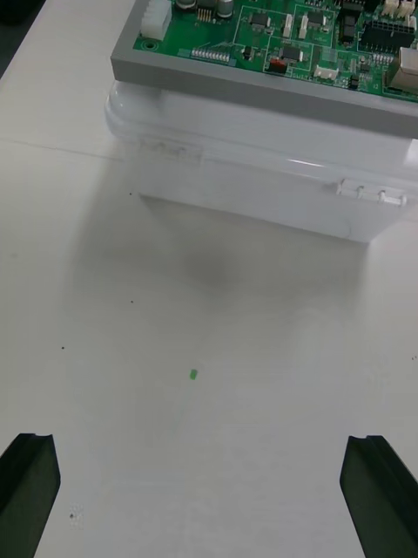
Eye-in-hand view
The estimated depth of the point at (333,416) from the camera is 280 millimetres.
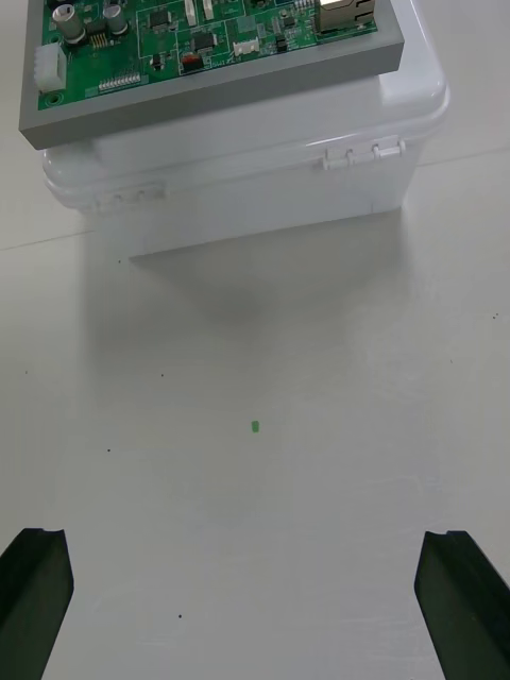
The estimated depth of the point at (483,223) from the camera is 329 millimetres.
